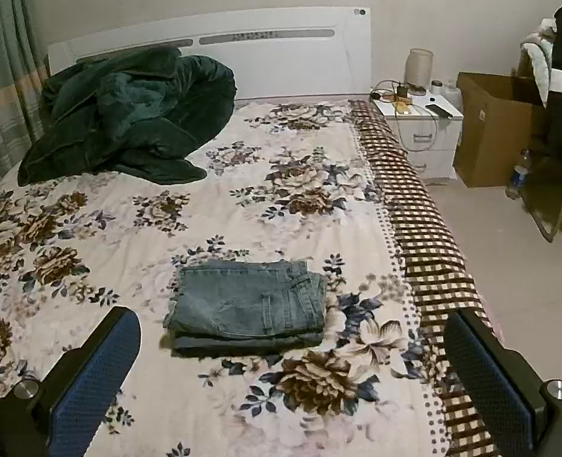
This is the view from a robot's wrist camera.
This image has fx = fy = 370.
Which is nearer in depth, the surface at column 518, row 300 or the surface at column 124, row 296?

the surface at column 124, row 296

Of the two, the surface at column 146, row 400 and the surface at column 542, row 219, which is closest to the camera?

the surface at column 146, row 400

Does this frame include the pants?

yes

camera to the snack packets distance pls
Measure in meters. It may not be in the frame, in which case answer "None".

None

